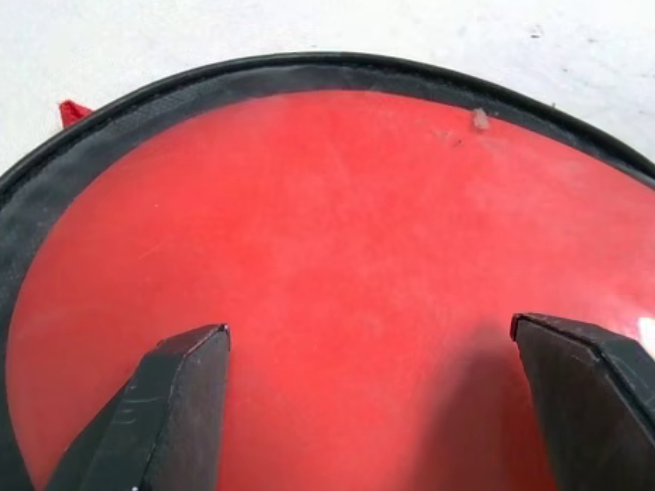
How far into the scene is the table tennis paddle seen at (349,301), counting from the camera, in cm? 11.7 cm
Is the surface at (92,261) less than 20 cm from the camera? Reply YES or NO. YES
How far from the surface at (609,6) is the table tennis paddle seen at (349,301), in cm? 20.7 cm
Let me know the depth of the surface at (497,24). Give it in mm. 229 mm
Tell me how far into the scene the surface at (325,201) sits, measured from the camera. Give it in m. 0.134 m
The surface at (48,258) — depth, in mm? 117 mm
